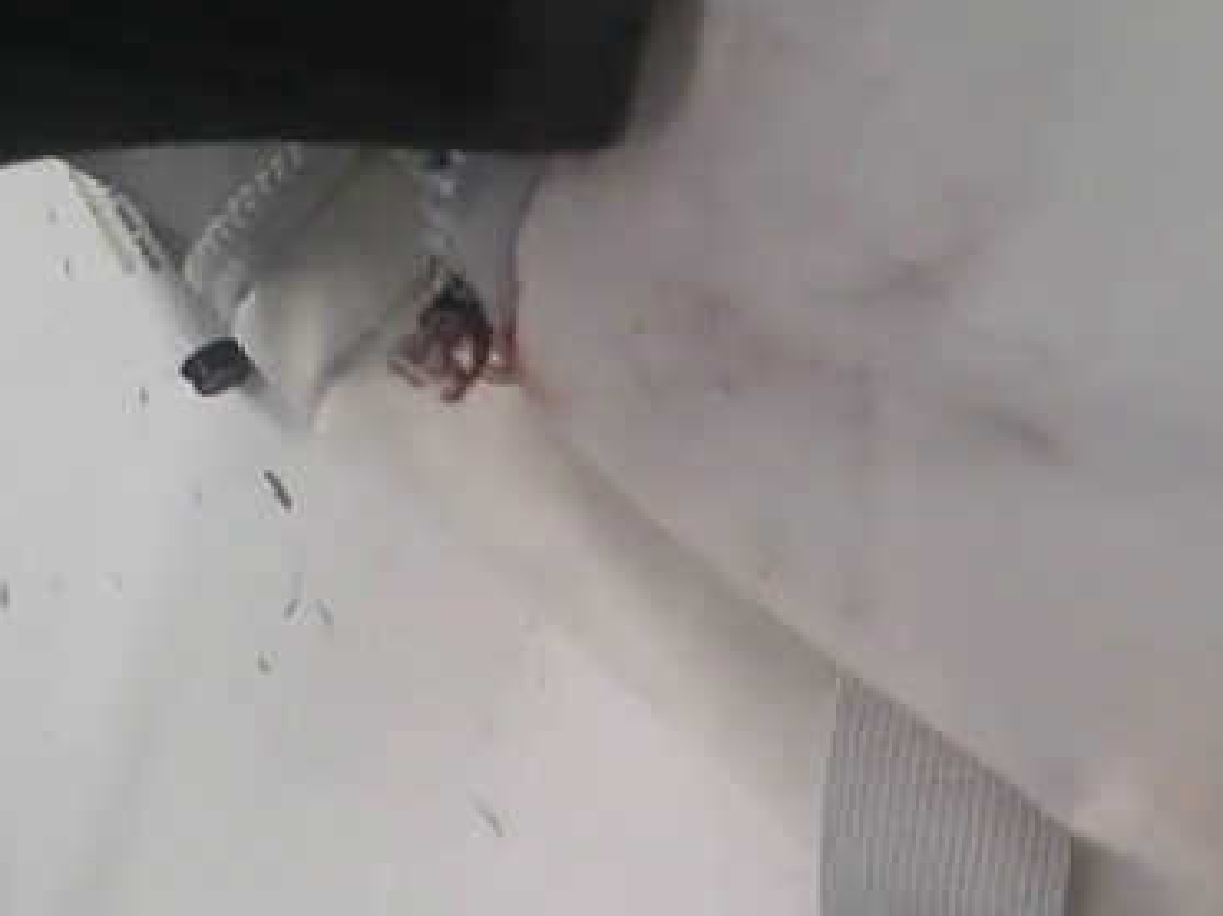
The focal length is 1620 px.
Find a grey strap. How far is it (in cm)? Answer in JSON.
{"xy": [930, 841], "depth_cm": 23.6}
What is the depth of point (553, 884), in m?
0.317
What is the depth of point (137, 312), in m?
0.340
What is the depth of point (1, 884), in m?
0.377
